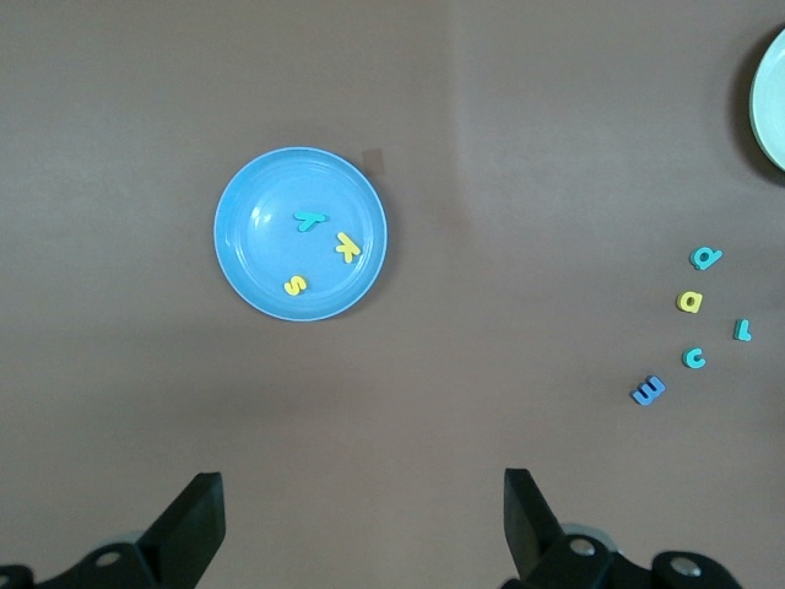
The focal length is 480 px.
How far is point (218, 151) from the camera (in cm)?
55.5
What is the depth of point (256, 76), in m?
0.54
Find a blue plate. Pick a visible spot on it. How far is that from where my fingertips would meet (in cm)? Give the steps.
Where the fingertips would meet: pixel (366, 479), depth ≈ 16.4 cm
Blue plate: pixel (252, 288), depth ≈ 56.3 cm
Forward = object depth - fingertip depth = 56.3 - 16.4 = 39.9 cm
Right of the fingertips ≈ -16.1 cm
Down from the fingertips ≈ -7.5 cm
Total distance = √(forward² + right² + down²) = √(39.9² + (-16.1)² + (-7.5)²) = 43.7 cm
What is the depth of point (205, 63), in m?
0.54
